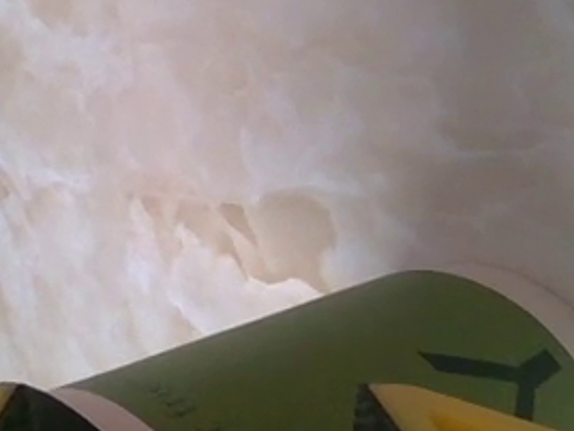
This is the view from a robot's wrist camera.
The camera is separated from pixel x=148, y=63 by 239 mm.
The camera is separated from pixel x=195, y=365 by 121 mm.
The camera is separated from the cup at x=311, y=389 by 123 mm.
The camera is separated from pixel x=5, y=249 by 331 mm.
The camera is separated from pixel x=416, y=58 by 178 mm.
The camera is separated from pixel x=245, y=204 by 227 mm.
